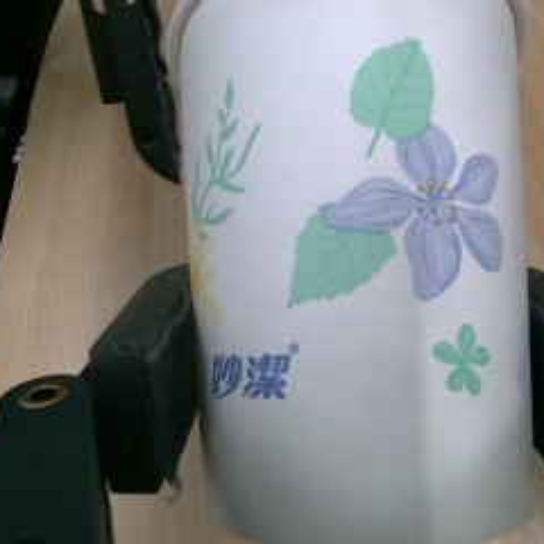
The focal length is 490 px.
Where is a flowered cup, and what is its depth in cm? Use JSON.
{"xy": [352, 159], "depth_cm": 6.7}
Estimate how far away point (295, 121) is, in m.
0.068
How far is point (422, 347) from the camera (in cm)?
6.7
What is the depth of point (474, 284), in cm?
7.0
